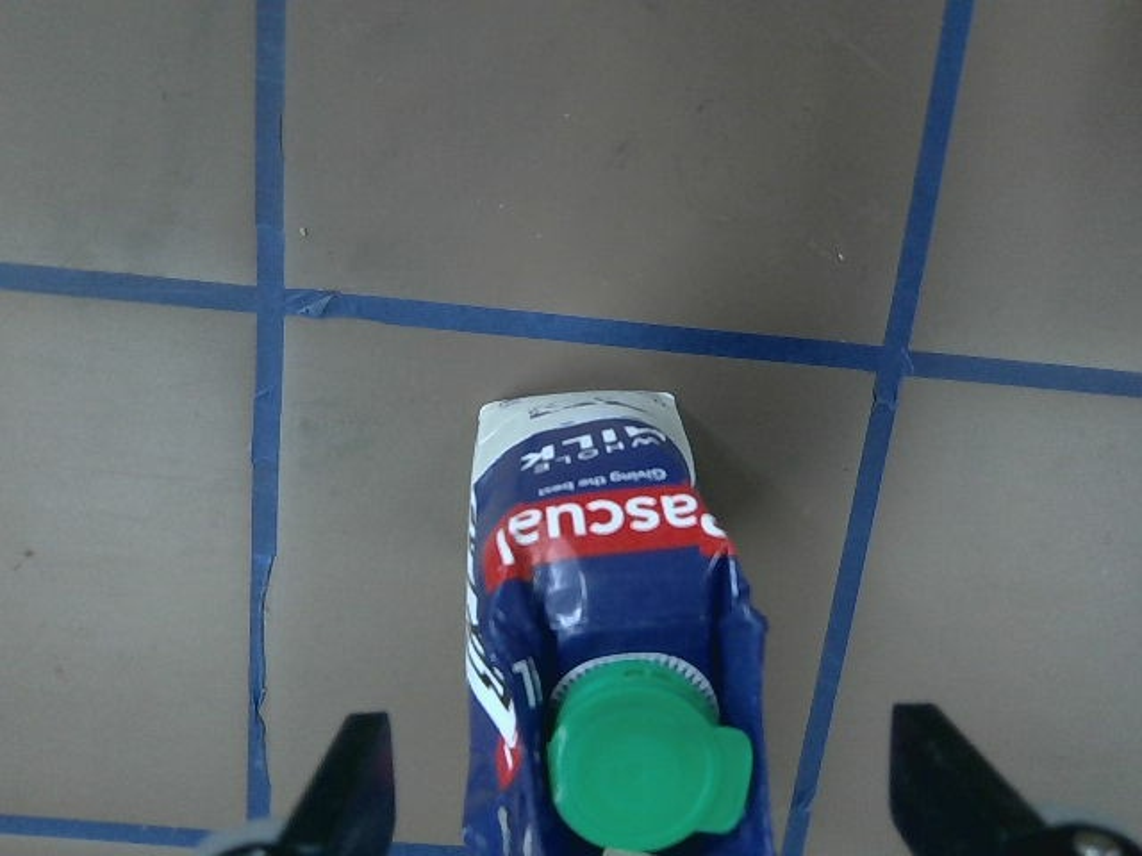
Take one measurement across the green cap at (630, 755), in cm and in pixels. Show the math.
True size ≈ 3.5 cm
Endpoints: (548, 755), (752, 755)
Apparent size = 752 - 548 = 204 px
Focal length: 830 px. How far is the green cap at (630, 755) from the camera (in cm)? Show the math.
Depth = focal length × true size / apparent size = 830 × 3.5 / 204 = 14.2 cm
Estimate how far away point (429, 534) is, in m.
0.329
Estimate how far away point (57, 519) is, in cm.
32.3
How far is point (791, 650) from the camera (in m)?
0.347
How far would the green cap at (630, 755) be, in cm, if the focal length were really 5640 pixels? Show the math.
Depth = focal length × true size / apparent size = 5640 × 3.5 / 204 = 96.8 cm
